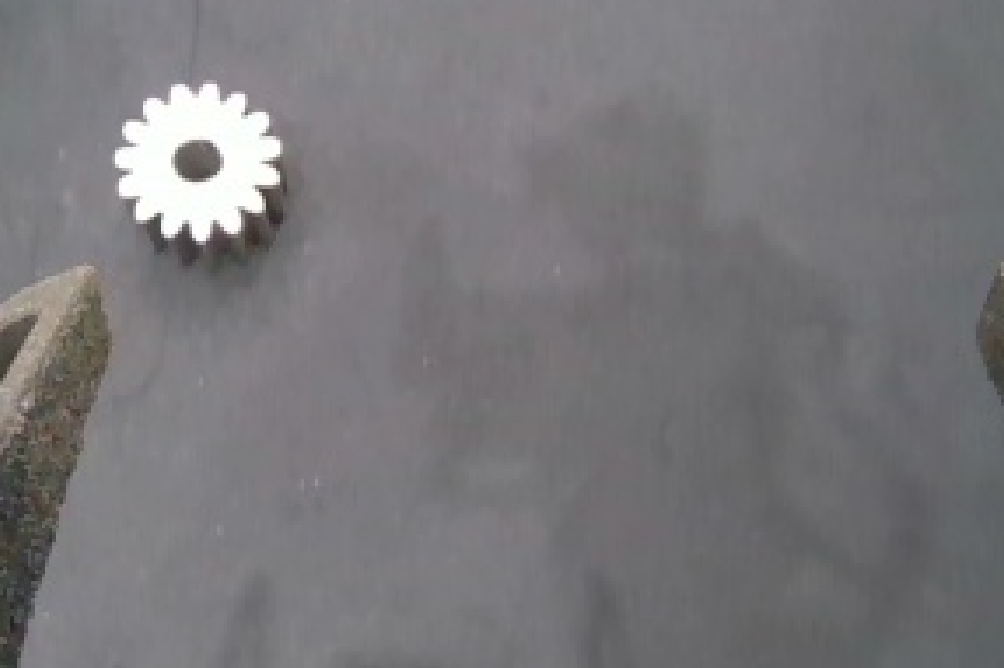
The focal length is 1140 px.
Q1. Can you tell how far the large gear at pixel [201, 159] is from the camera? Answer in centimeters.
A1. about 36.2 cm

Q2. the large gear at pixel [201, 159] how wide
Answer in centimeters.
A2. about 4.9 cm

